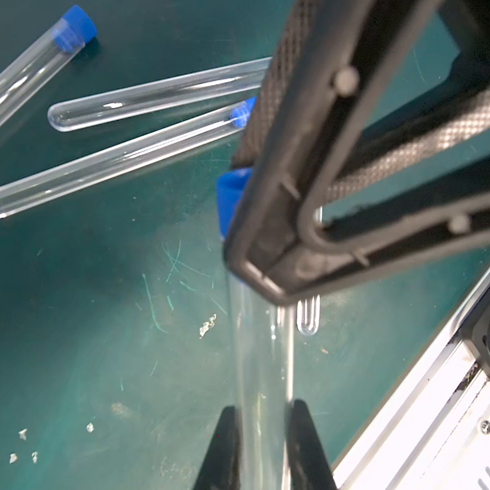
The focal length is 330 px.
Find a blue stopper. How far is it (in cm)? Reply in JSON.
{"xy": [71, 38], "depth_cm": 17.7}
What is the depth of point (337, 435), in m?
0.225
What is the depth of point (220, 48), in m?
0.210
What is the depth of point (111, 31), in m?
0.190
